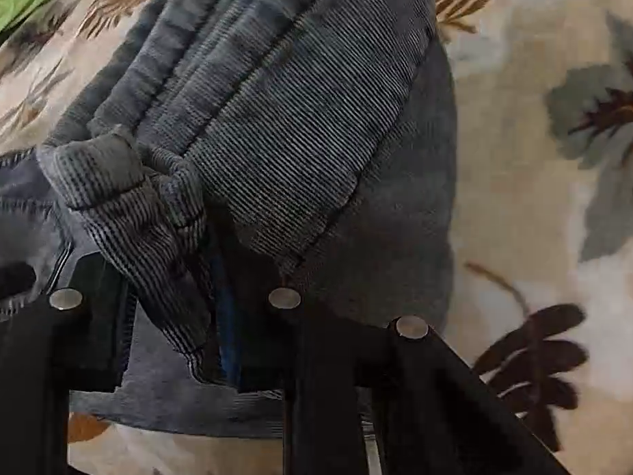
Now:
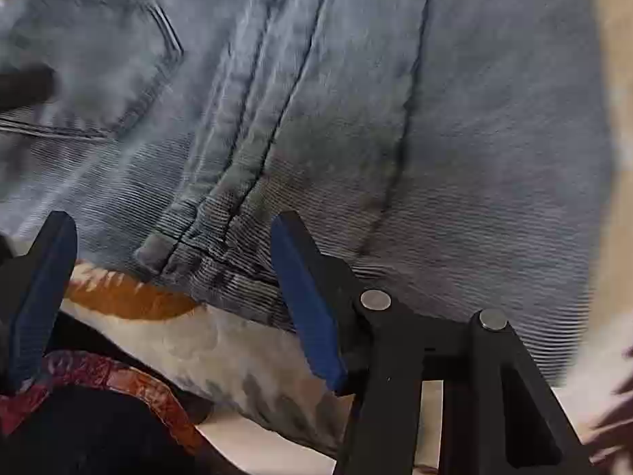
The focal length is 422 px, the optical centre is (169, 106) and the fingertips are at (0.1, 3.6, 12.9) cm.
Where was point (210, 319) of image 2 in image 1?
[118, 434]
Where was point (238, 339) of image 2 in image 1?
[140, 444]
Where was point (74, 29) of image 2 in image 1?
out of view
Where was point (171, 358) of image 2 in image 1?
[103, 466]
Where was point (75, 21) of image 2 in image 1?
out of view
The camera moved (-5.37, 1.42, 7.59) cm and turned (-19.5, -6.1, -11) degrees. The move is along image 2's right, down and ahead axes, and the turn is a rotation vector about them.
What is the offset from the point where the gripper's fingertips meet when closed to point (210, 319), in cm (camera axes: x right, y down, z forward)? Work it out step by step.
Match in image 1: (118, 434)
Lens distortion: too large to triangulate
Estimated depth ≈ 17.1 cm
Right of the camera ≈ 1.8 cm
Down from the camera ≈ 9.5 cm
Offset = (right, down, depth) - fingertips = (1.8, 9.5, 17.1) - (0.1, 3.6, 12.9) = (1.7, 5.9, 4.2) cm
Between the fingers? no
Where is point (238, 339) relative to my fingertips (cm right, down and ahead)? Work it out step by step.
Match in image 1: (140, 444)
Lens distortion: too large to triangulate
Estimated depth ≈ 16.0 cm
Right of the camera ≈ 3.0 cm
Down from the camera ≈ 10.0 cm
Offset = (right, down, depth) - fingertips = (3.0, 10.0, 16.0) - (0.1, 3.6, 12.9) = (2.9, 6.4, 3.1) cm
Between the fingers? no
